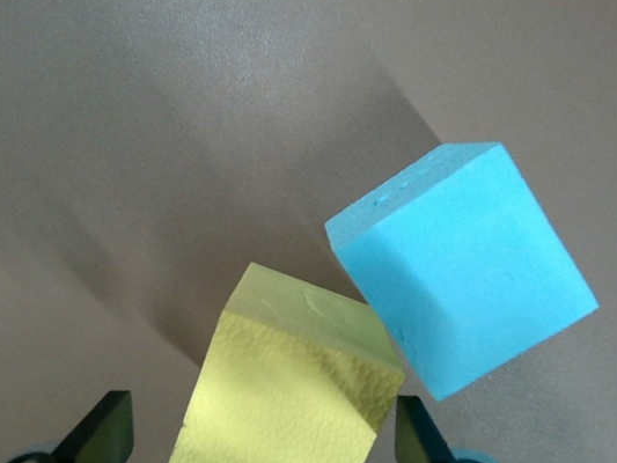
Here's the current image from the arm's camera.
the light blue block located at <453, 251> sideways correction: 5.7 cm right
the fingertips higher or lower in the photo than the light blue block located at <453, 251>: lower
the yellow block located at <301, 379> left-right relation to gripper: right
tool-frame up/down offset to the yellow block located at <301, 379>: 2.4 cm up
